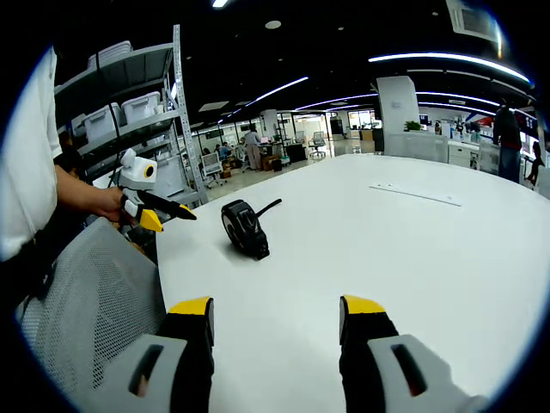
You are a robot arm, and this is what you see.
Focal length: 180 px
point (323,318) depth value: 168 mm
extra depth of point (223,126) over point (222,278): 4955 mm
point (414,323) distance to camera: 122 mm
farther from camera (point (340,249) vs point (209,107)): point (209,107)
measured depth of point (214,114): 4981 mm
